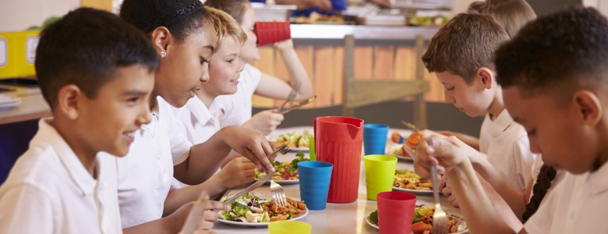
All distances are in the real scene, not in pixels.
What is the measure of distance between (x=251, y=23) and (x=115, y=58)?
68.7 inches

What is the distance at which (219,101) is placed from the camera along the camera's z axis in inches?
110

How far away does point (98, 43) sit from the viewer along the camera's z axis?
44.9 inches

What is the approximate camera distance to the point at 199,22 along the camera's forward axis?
5.77ft

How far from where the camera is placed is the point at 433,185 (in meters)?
1.32

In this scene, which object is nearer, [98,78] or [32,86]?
[98,78]

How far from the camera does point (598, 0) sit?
472cm

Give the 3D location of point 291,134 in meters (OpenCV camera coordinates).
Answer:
(-0.05, 0.07, 2.59)

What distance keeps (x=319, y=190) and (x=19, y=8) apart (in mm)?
3323

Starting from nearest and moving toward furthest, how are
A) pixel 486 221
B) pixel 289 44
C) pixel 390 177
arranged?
pixel 486 221
pixel 390 177
pixel 289 44

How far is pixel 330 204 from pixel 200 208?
0.80 meters

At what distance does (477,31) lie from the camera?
194 cm

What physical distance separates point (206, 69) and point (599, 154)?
106 centimetres

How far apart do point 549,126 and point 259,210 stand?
0.76 meters

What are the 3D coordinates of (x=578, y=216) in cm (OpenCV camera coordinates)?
(45, 16, 109)

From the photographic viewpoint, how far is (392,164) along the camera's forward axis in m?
1.80

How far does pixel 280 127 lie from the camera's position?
5504mm

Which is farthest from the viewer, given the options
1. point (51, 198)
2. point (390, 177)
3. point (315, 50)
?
point (315, 50)

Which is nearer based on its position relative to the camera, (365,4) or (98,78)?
(98,78)

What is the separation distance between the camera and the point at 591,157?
106cm

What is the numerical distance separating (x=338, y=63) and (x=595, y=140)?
4.36 m

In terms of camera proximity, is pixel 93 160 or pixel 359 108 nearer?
pixel 93 160

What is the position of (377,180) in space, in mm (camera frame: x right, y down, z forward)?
(198, 170, 1791)
